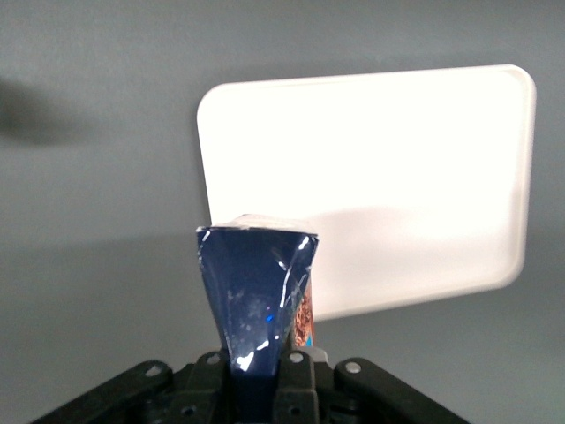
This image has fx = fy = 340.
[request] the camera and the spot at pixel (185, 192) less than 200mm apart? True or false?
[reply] False
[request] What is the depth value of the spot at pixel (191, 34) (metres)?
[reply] Approx. 0.292m
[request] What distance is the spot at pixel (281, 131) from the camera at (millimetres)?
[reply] Approx. 314mm
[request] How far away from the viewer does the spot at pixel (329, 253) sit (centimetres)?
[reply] Approx. 34.7cm
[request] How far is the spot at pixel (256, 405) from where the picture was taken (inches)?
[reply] Approx. 4.3in
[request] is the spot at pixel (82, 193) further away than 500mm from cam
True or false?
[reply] False
